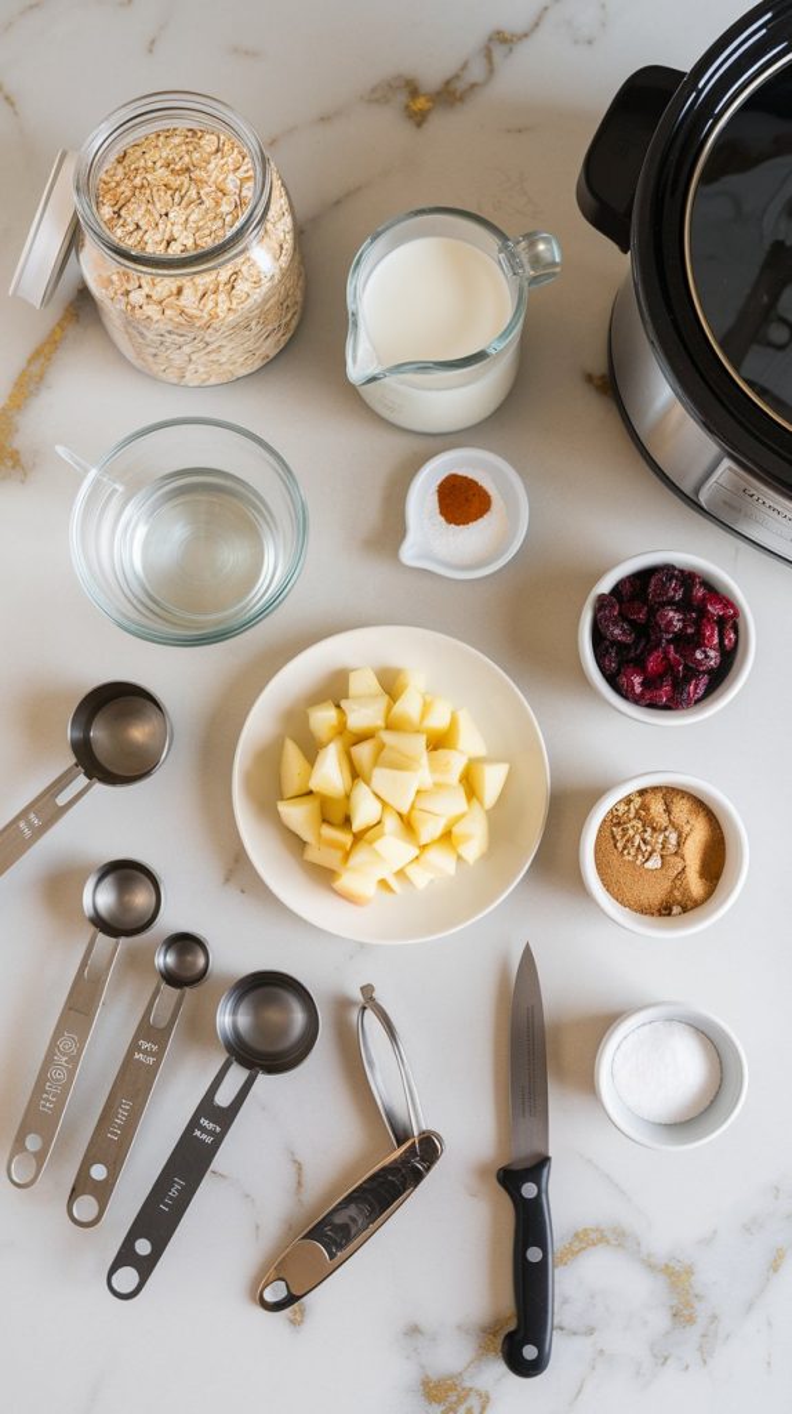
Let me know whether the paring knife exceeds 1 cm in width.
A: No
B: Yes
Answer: B: Yes
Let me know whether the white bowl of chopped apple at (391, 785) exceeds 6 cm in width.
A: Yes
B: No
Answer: A: Yes
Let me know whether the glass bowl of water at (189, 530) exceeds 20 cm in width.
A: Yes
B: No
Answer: B: No
